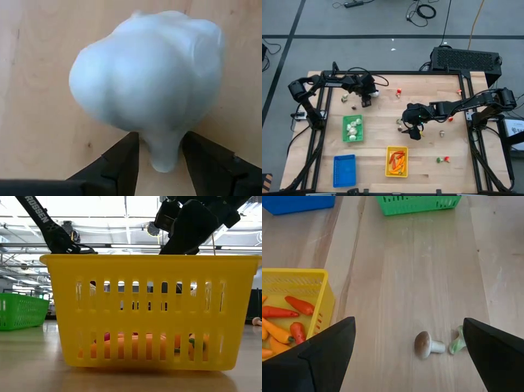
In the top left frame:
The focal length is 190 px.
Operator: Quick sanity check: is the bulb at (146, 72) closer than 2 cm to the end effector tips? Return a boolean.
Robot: False
